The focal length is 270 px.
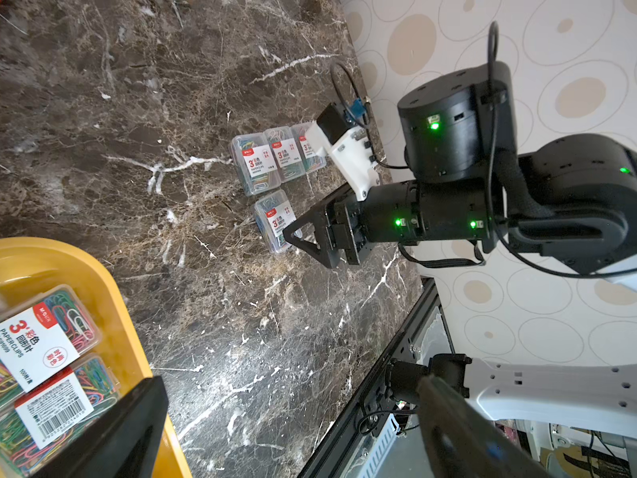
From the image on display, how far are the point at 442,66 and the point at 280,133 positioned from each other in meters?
0.432

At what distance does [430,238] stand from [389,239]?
38 mm

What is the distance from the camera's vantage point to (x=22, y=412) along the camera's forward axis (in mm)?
154

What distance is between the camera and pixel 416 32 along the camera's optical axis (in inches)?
23.61

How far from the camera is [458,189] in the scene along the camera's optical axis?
23.2 cm

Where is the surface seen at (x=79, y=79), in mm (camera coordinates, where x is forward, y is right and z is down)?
(223, -220, -137)

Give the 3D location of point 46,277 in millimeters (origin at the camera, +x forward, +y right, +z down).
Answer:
(184, -210, 28)

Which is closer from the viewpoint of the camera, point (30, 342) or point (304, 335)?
point (30, 342)

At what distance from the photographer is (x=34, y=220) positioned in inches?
7.43

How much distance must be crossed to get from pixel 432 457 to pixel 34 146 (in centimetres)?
31.8

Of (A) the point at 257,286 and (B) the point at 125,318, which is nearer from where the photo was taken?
(B) the point at 125,318

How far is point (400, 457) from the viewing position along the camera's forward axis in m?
0.514

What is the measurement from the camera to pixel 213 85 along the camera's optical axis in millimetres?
329

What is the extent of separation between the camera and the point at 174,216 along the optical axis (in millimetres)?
271

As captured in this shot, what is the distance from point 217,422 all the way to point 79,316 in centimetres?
17.4

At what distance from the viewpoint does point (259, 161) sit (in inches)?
13.21

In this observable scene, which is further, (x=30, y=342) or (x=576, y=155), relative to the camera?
(x=576, y=155)

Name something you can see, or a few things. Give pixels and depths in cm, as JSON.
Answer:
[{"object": "mustard-yellow storage box", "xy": [78, 258], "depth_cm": 15.8}]
